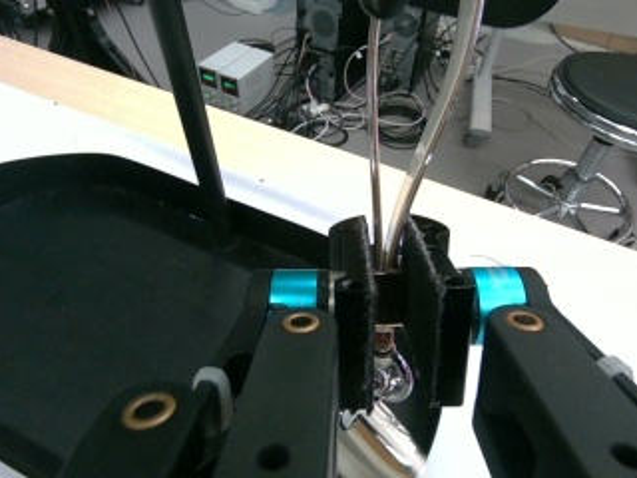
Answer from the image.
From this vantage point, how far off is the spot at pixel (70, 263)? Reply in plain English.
0.8 feet, roughly.
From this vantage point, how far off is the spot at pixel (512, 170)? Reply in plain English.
4.4 feet, roughly.
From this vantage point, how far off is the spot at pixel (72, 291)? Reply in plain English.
0.8 feet, roughly.
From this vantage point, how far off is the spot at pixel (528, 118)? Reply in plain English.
5.6 feet, roughly.
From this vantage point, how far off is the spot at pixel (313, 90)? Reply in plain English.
4.9 feet, roughly.
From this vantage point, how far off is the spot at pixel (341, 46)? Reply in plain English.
4.5 feet, roughly.
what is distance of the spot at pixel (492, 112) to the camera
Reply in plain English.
Depth: 5.6 feet.
